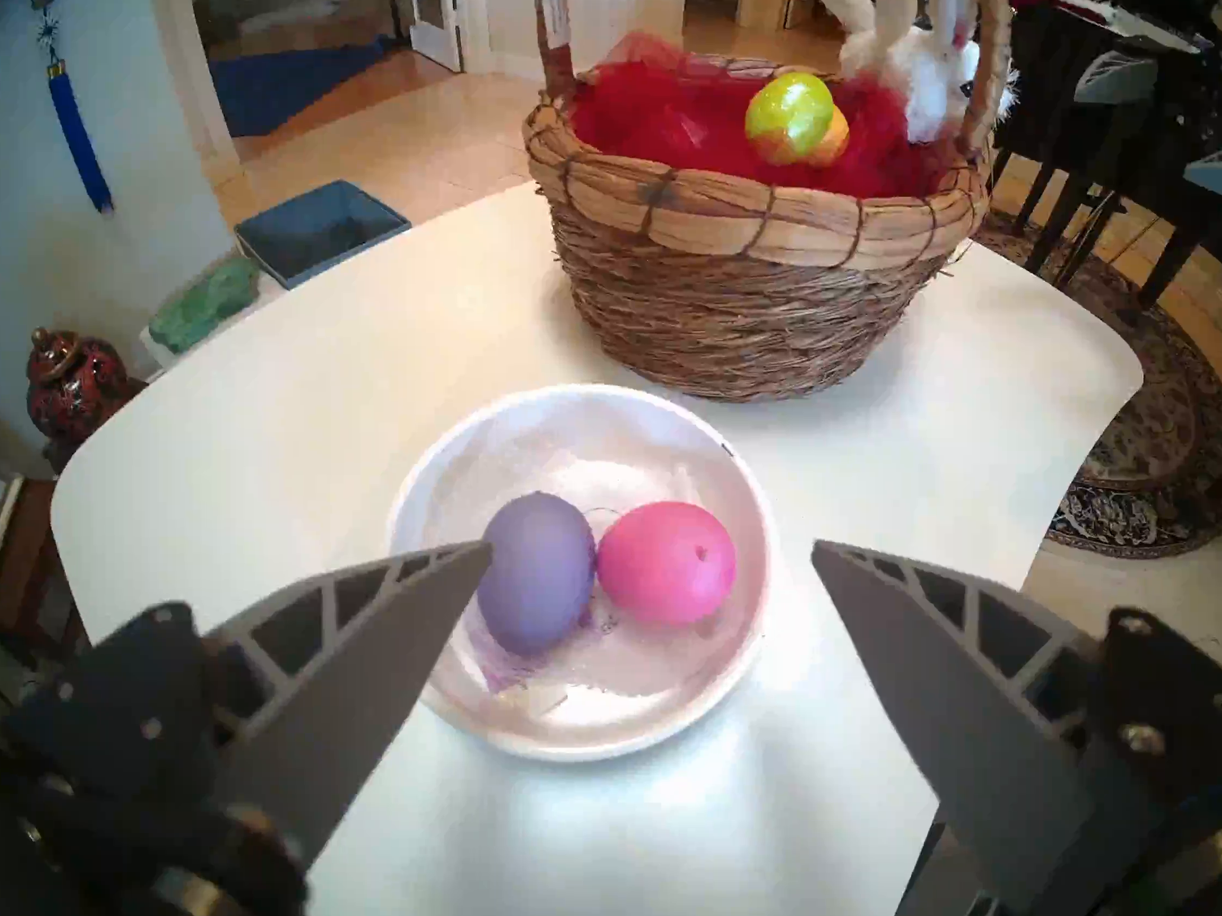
Distance from the pink egg seen at [663, 562] to the purple egg seen at [534, 580], in mm? A rough figure will do.
The distance is about 42 mm.
Determine whether the pink egg seen at [663, 562] is narrower than 20 mm.
no
what is distance of the purple egg seen at [534, 580] to the camera
[mm] A rough figure will do.
About 166 mm from the camera.
